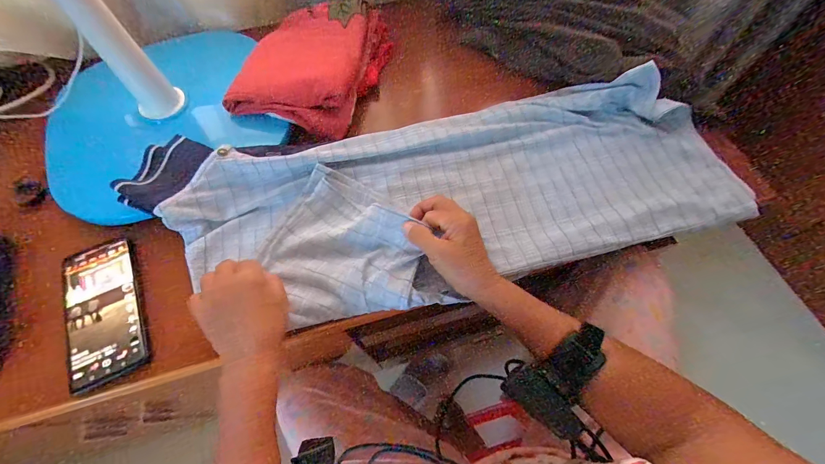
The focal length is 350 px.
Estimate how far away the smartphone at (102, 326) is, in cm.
38.3
